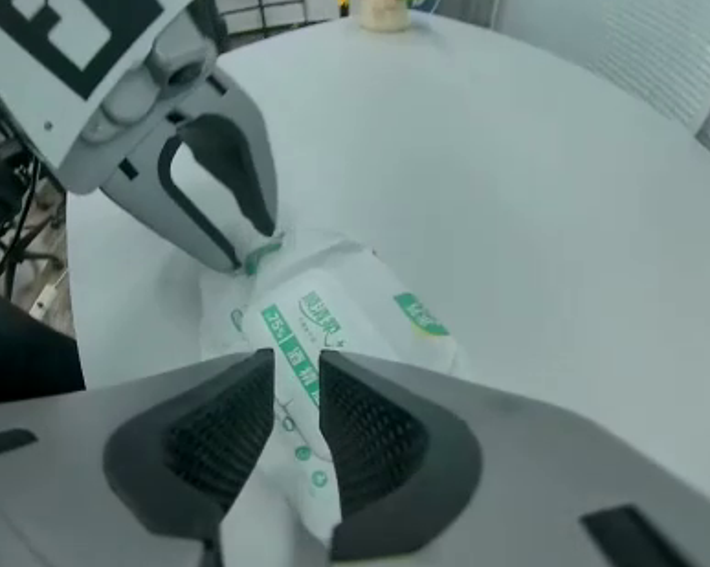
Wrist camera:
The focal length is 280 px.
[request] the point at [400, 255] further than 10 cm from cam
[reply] yes
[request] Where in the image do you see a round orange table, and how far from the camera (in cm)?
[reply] no round orange table visible
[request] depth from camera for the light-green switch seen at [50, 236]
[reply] not in the image
